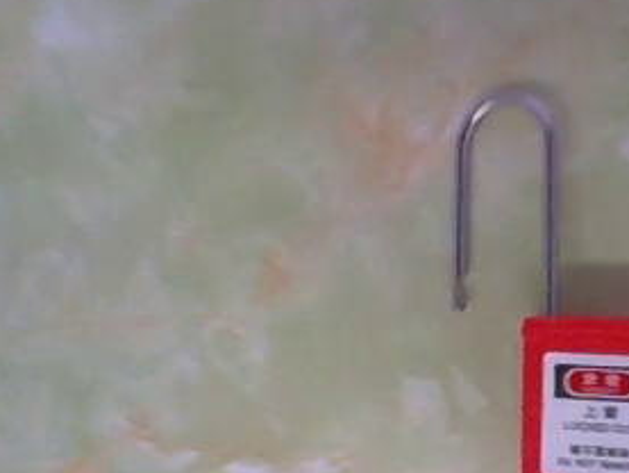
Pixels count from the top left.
how far the point at [432, 3] from the point at [148, 380]
Answer in cm.

14

Guess how far the point at [496, 135] is from the lens. Answer in cm.

23

From the point at [446, 451], how far is the point at [496, 135]? Answer in cm.

9

Depth of the point at [19, 339] from the viewer? Answer in cm.

30

which one closer to camera, the point at [148, 380] or the point at [446, 451]?

point at [446, 451]

The point at [600, 283] and the point at [260, 135]: which one is nearer to the camera?

point at [600, 283]

Quick one: depth of the point at [432, 3]? Answer in cm.

24

